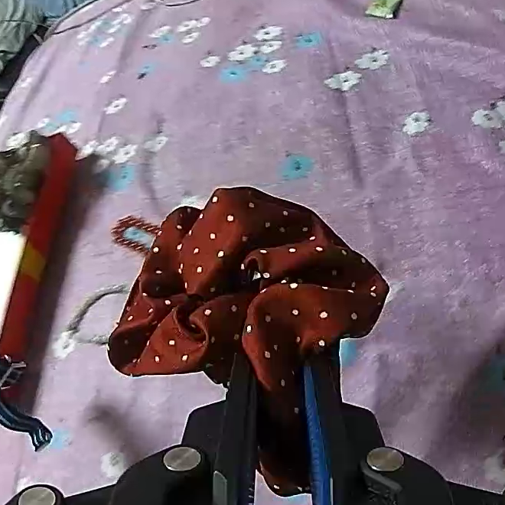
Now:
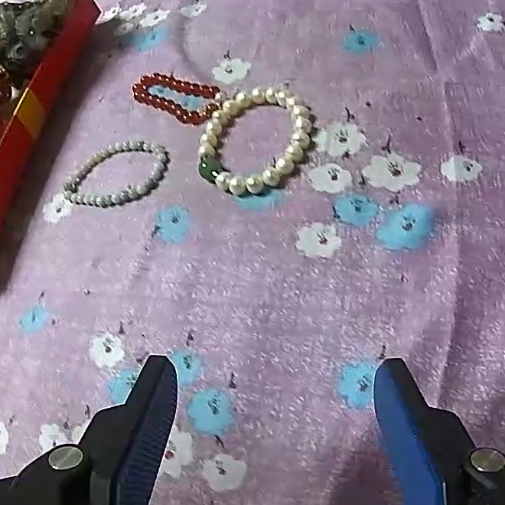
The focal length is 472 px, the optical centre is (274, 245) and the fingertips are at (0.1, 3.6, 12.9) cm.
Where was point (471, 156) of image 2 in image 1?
[390, 276]
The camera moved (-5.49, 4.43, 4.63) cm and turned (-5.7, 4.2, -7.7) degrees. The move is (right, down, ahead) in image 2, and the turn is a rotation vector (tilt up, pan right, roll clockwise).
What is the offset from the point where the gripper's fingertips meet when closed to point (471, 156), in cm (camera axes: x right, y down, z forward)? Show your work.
Same point in image 1: (390, 276)
Lens distortion: too large to triangulate
Depth ≈ 22.2 cm
Right of the camera ≈ 10.0 cm
Down from the camera ≈ -4.6 cm
Offset = (right, down, depth) - fingertips = (10.0, -4.6, 22.2) - (0.1, 3.6, 12.9) = (9.9, -8.2, 9.3) cm
Between the fingers? no
